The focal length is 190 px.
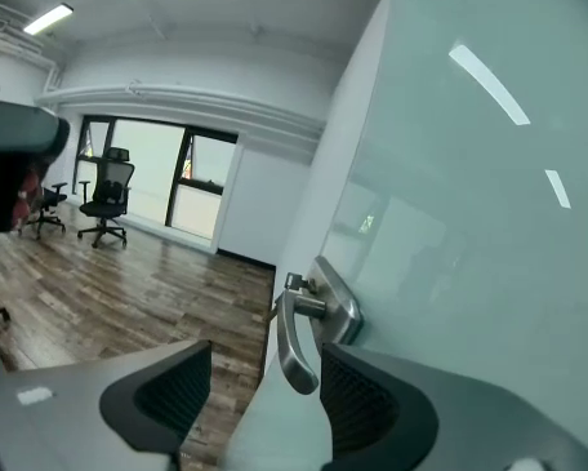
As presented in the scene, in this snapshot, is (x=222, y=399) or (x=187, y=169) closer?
(x=222, y=399)

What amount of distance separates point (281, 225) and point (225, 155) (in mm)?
1261

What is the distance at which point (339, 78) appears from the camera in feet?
7.032

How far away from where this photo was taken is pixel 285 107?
181.6cm

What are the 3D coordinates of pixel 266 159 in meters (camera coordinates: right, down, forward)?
(-0.336, -0.975, 2.384)

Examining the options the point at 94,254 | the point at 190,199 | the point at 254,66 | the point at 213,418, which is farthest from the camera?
the point at 190,199

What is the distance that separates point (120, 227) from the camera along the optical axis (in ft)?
6.197

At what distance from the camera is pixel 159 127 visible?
229.5cm

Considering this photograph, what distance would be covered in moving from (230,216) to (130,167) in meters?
1.447

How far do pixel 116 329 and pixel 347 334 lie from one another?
1480 millimetres

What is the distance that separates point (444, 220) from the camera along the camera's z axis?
0.434ft

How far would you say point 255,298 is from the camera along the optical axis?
76.19 inches

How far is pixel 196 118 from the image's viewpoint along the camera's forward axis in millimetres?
2213

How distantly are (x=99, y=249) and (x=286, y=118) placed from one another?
99.79 inches

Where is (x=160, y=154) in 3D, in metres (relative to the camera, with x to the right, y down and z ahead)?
(-1.959, -1.261, 2.393)

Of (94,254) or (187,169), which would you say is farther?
(187,169)

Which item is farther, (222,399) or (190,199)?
(190,199)

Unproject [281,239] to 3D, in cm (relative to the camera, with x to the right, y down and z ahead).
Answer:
(-16.4, 5.1, 263.9)

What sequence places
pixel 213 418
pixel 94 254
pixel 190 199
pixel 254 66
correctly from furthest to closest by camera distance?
1. pixel 190 199
2. pixel 254 66
3. pixel 94 254
4. pixel 213 418

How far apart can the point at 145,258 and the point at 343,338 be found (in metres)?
2.293

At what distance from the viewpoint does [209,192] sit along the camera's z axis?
2.609 m

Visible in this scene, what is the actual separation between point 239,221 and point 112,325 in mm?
1890

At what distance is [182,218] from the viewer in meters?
2.660
